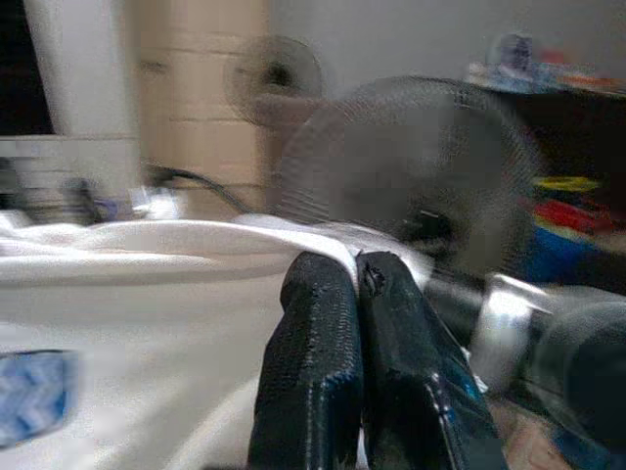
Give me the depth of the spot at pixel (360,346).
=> 2.6 in.
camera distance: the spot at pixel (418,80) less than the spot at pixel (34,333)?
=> No.
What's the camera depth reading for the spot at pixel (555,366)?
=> 8.1 in.
